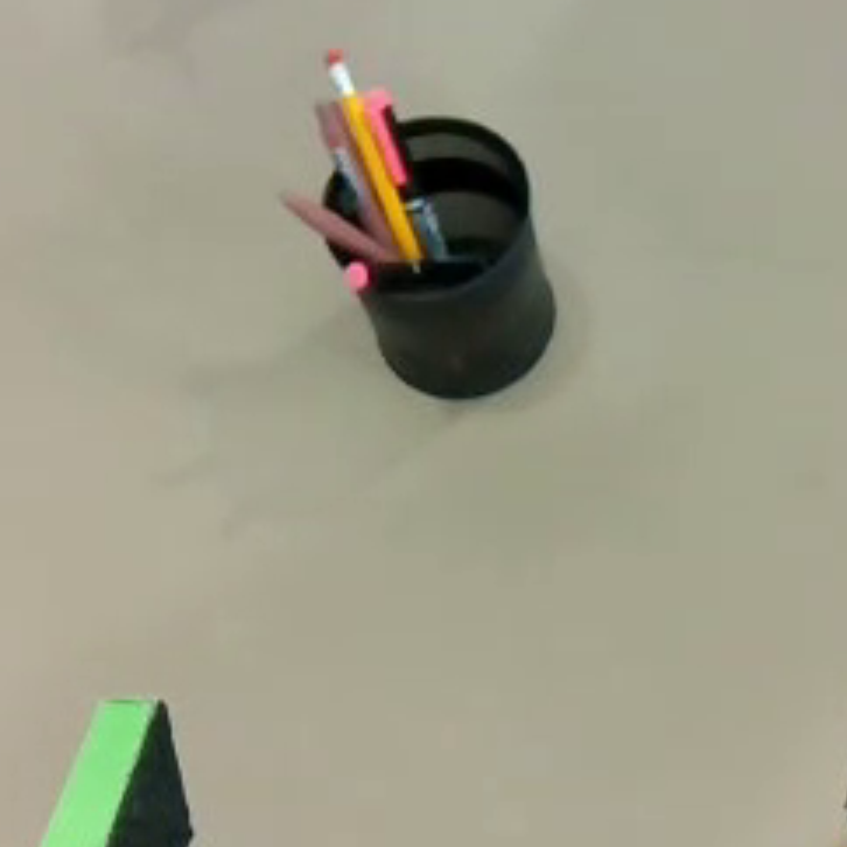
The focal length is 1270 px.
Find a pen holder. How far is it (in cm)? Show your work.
Location: (463, 327)
Endpoints: (458, 120), (458, 397)
Span in the image = 397 - 120 = 277 px
Actual span ≈ 11.9 cm
Depth = focal length · actual span / span in the image = 1270 · 11.9 / 277 = 54.6 cm
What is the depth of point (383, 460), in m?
0.551
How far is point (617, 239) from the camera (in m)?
0.582
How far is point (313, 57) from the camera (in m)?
0.651
